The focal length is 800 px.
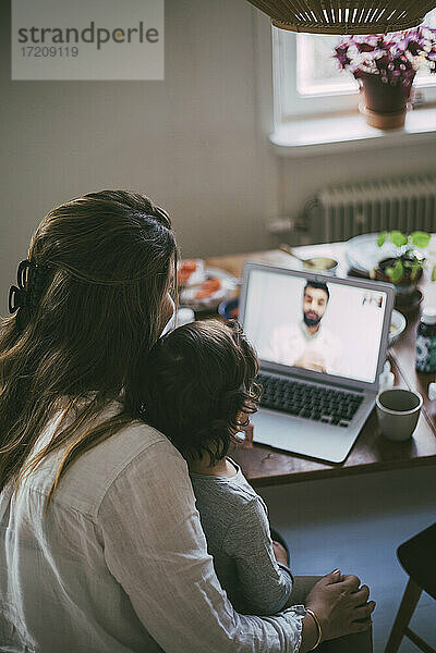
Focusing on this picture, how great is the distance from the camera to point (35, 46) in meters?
2.52

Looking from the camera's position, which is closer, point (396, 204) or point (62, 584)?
point (62, 584)

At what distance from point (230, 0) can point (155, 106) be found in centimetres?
41

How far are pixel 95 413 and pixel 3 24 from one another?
179 cm

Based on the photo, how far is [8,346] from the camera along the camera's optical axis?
4.07 ft

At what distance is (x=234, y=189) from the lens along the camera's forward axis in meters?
2.84

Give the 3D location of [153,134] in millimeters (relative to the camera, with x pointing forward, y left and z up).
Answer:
(2709, 220, 654)

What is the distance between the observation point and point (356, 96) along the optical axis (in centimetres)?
286

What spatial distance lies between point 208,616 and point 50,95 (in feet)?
6.44

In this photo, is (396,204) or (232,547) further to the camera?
(396,204)

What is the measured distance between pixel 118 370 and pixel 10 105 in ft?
5.66

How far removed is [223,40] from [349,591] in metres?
1.82

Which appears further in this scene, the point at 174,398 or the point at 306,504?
the point at 306,504

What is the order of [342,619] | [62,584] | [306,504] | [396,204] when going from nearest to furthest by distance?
[62,584] → [342,619] → [306,504] → [396,204]

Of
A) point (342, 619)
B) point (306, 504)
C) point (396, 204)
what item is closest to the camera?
point (342, 619)

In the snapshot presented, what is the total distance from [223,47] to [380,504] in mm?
1526

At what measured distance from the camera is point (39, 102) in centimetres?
262

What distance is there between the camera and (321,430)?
162 cm

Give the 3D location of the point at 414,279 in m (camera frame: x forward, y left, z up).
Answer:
(2.00, -0.49, 0.12)

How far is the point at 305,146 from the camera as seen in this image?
2727 mm

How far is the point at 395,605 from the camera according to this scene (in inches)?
80.4

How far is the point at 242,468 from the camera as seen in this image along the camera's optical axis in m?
1.53

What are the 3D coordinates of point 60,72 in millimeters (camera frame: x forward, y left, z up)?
(2580, 510, 824)
